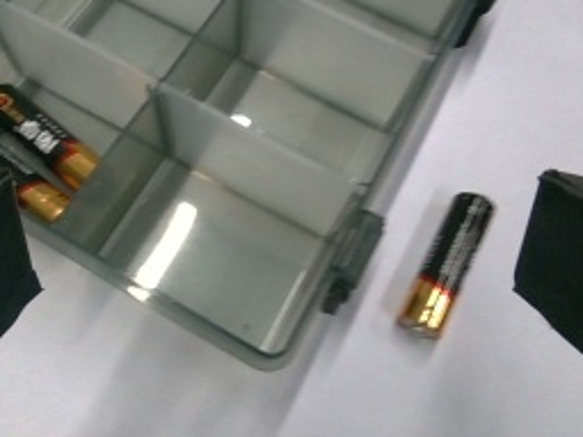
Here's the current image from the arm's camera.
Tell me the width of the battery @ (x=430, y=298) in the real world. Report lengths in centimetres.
1.3 cm
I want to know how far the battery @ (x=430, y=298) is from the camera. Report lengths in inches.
It's roughly 5.9 in from the lens.
